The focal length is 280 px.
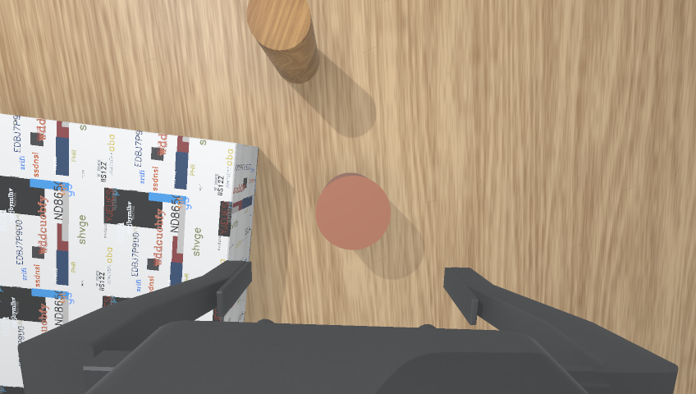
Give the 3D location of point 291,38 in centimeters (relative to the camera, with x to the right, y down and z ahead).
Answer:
(-3.6, -10.0, 17.6)

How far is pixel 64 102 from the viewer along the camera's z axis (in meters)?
0.247

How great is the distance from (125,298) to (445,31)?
345mm

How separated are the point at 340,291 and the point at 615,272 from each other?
0.926 ft

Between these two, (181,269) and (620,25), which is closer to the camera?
(181,269)

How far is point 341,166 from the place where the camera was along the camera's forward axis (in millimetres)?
262

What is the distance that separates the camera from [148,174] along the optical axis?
0.662 feet

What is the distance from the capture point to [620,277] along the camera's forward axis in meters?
0.285

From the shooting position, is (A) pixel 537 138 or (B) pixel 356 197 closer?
(B) pixel 356 197

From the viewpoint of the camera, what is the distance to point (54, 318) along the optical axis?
213 millimetres

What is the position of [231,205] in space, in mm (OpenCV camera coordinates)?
(-87, 6, 207)

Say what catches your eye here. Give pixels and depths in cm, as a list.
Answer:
- cylinder [352,212]: 20.7 cm
- box [111,222]: 20.5 cm

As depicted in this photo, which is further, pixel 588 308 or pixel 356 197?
pixel 588 308

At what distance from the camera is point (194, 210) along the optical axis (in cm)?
20.6

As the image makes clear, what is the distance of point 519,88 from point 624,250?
0.648ft

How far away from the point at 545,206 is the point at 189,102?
35.1 cm

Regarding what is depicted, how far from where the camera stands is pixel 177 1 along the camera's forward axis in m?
0.240

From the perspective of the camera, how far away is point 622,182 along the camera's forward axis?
0.894ft
